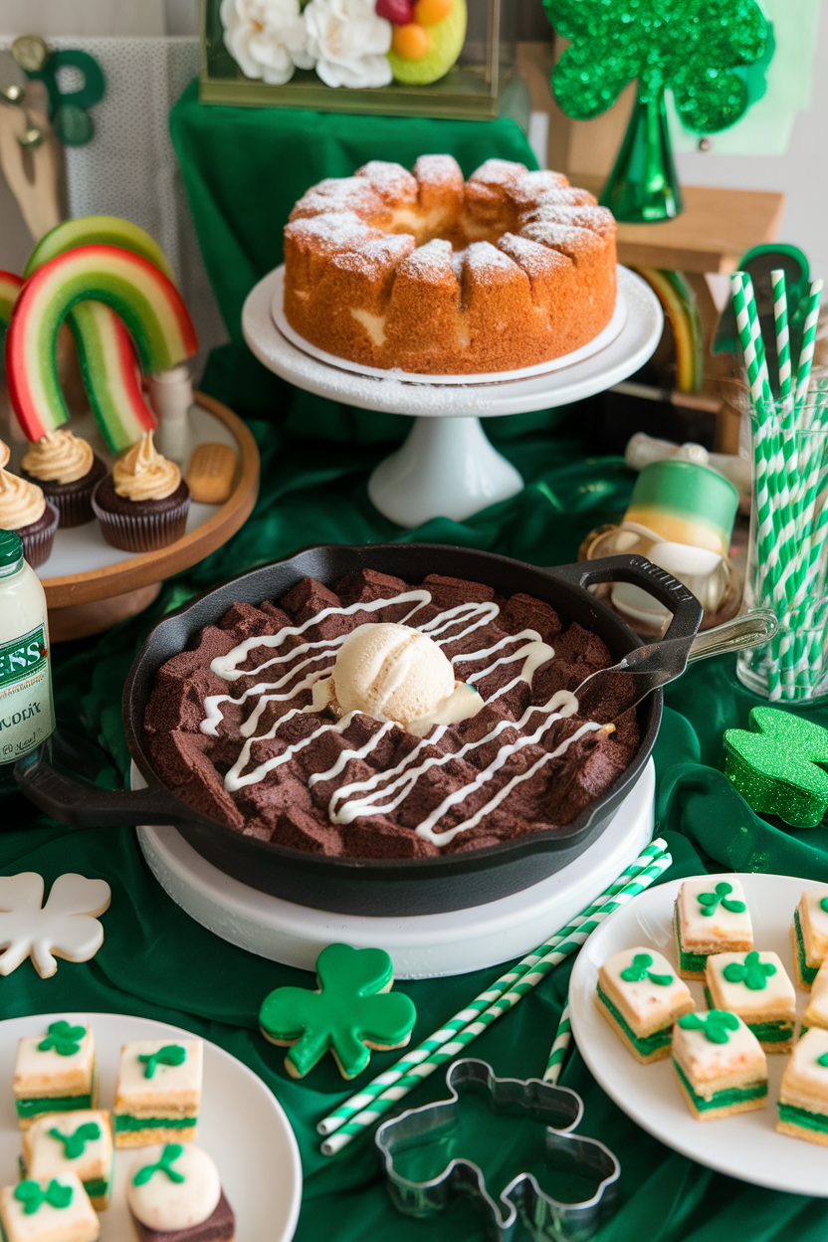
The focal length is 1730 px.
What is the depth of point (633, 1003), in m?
0.730
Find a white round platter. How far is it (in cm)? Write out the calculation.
Position in the image: (414, 931)
Edges: (179, 905), (648, 841)
Apparent span = √((648 − 179)² + (905 − 841)²) = 473 px
Physical span ≈ 21.9 cm
Depth = focal length × physical span ÷ apparent span = 1730 × 21.9 ÷ 473 = 80.1 cm
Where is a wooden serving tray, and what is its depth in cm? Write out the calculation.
Position in the image: (138, 576)
Edges: (51, 629), (255, 445)
Apparent span = √((255 − 51)² + (629 − 445)²) = 275 px
Physical span ≈ 16.2 cm
Depth = focal length × physical span ÷ apparent span = 1730 × 16.2 ÷ 275 = 101.9 cm
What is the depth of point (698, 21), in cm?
111.4
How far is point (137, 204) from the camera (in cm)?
124.2
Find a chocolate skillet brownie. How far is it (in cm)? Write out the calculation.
Position in the image: (375, 756)
Edges: (144, 723), (636, 726)
Apparent span = √((636 − 144)² + (726 − 723)²) = 492 px
Physical span ≈ 24.0 cm
Depth = focal length × physical span ÷ apparent span = 1730 × 24.0 ÷ 492 = 84.4 cm
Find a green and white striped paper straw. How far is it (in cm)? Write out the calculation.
Position in the image: (487, 1015)
Edges: (322, 1154), (671, 856)
Apparent span = √((671 − 322)² + (1154 − 856)²) = 459 px
Physical span ≈ 20.4 cm
Depth = focal length × physical span ÷ apparent span = 1730 × 20.4 ÷ 459 = 76.9 cm
